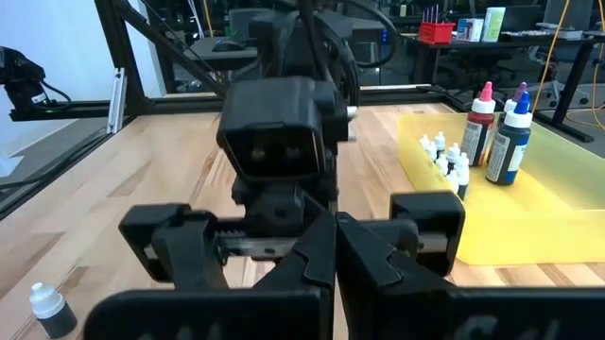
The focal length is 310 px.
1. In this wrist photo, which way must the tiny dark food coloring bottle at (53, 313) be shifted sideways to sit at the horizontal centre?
Right.
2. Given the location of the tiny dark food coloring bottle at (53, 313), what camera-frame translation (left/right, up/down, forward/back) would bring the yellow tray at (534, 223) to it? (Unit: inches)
15.2 inches to the left, 2.4 inches down, 1.3 inches back.
